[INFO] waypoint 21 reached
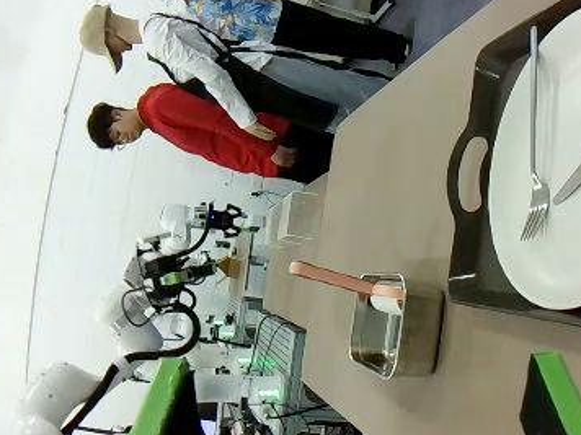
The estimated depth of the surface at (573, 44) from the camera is 0.46 m.
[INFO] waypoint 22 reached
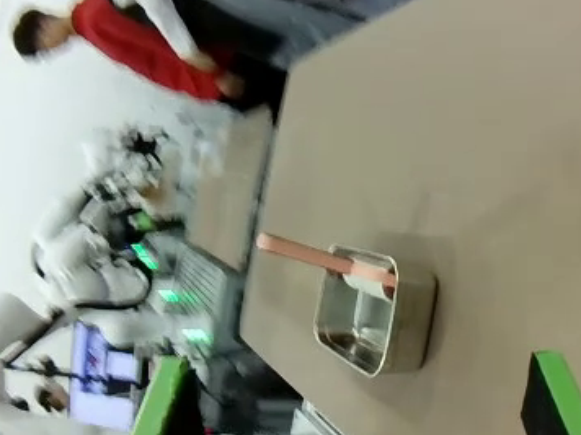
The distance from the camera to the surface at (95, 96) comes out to 3.93 m.
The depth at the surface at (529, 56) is 0.52 m.
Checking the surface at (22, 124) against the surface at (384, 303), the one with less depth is the surface at (384, 303).
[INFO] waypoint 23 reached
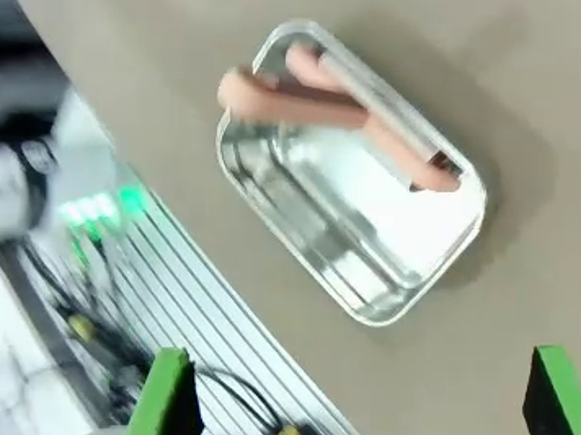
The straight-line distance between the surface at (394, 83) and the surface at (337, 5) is 0.07 m.
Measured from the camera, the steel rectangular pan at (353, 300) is 0.38 m away.
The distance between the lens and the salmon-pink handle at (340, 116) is 0.32 m.
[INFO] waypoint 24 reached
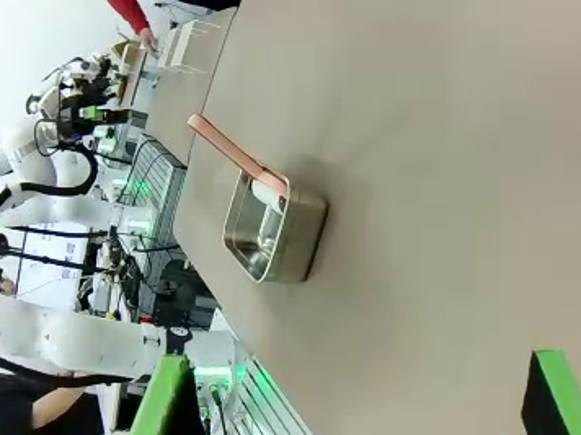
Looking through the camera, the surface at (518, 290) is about 0.40 m away.
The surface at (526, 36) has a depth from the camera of 0.45 m.
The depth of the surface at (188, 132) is 2.14 m.
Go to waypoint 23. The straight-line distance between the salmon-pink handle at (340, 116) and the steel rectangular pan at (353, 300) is 0.12 m.
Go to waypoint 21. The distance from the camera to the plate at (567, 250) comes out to 0.44 m.
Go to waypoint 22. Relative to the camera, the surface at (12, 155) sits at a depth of 3.80 m.
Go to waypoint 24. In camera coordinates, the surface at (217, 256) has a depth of 0.98 m.
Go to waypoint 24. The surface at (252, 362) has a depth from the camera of 1.12 m.
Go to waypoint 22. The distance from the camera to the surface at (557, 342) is 0.43 m.
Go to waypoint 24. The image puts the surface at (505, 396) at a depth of 0.39 m.
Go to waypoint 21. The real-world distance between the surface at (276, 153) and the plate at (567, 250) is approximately 1.93 m.
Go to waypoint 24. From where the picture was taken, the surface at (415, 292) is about 0.51 m away.
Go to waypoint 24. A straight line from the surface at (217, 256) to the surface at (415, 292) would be 0.53 m long.
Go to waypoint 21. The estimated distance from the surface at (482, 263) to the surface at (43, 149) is 4.06 m.
